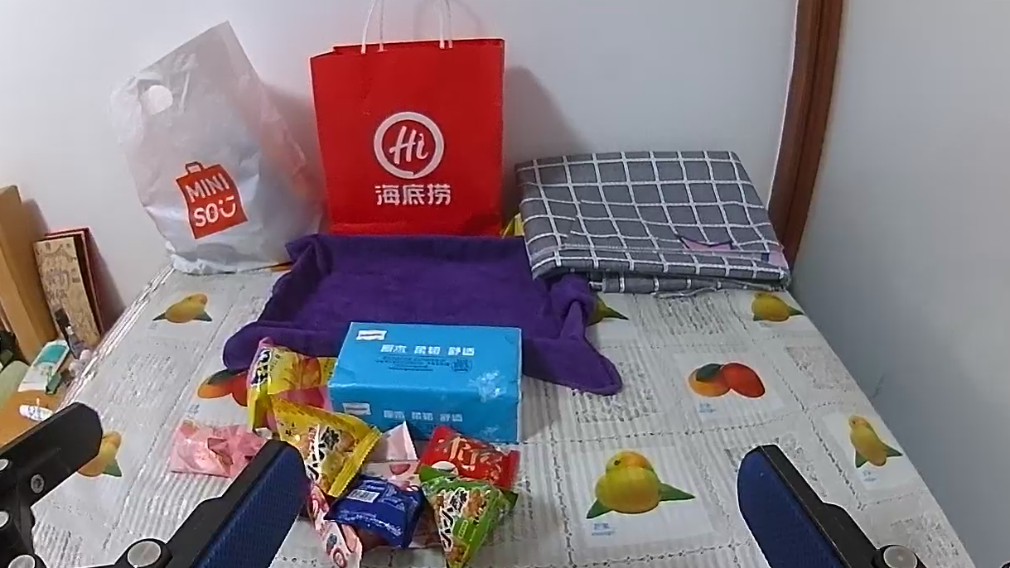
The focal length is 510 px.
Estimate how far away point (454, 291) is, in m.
0.592
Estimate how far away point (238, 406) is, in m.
0.423
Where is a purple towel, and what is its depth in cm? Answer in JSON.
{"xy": [339, 283], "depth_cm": 59.9}
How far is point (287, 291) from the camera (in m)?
0.534
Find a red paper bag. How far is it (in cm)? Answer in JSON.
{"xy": [408, 118], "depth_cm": 55.9}
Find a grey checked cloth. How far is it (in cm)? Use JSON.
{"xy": [634, 219], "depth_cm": 64.8}
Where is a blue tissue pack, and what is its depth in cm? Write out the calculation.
Position in the image: (427, 377)
Edge pixels: (332, 377), (520, 385)
Size in pixels = sqrt((520 - 332)^2 + (385 - 377)^2) = 188 px
True size ≈ 15.1 cm
Distance = focal length * true size / size in pixels = 510 * 15.1 / 188 = 41.0 cm
